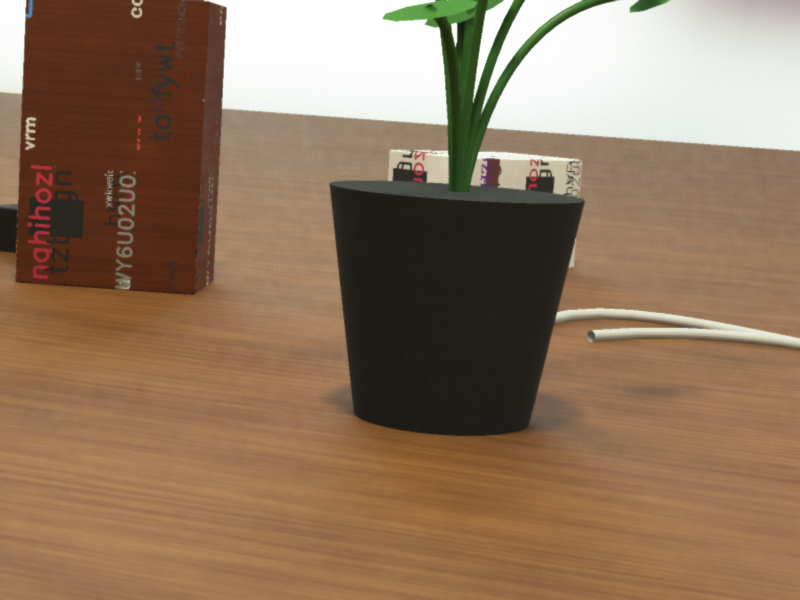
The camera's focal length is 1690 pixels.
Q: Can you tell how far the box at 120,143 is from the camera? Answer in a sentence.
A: From the look of it, the box at 120,143 is 93 cm from the camera.
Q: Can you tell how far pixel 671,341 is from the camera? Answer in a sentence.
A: From the look of it, pixel 671,341 is 88 cm from the camera.
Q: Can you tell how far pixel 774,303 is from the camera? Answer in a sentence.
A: From the look of it, pixel 774,303 is 108 cm from the camera.
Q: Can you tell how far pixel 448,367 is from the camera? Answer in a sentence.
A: From the look of it, pixel 448,367 is 60 cm from the camera.
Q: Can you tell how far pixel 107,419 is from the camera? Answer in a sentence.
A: From the look of it, pixel 107,419 is 60 cm from the camera.
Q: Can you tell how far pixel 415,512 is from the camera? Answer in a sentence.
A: From the look of it, pixel 415,512 is 49 cm from the camera.
